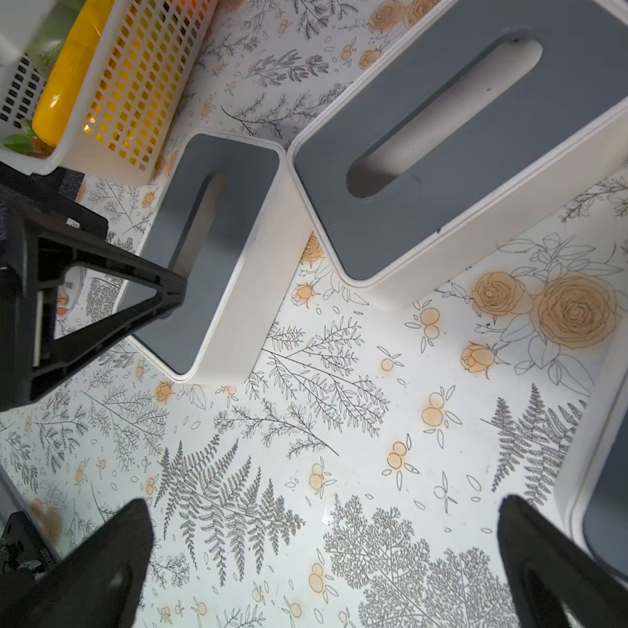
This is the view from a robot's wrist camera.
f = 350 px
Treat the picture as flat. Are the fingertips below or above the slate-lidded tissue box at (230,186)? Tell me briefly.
The fingertips appear below the slate-lidded tissue box at (230,186) in the picture.
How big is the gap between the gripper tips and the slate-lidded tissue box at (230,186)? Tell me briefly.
Measured from the fingertips, the slate-lidded tissue box at (230,186) is 240 millimeters away.
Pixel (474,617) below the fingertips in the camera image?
Yes.
